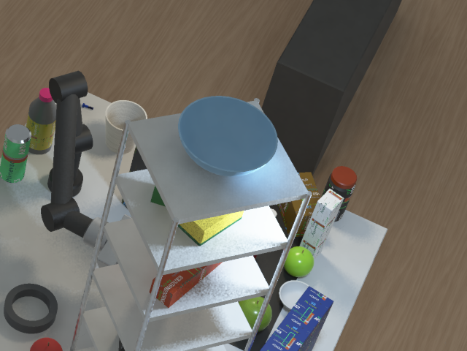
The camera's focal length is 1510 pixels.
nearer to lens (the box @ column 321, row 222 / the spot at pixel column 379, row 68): the box @ column 321, row 222
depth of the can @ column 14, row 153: 3.1 meters
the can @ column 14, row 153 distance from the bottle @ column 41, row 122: 0.1 meters
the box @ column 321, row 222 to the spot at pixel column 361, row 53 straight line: 1.0 meters
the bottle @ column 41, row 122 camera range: 3.2 meters
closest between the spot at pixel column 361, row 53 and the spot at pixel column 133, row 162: the spot at pixel column 133, row 162
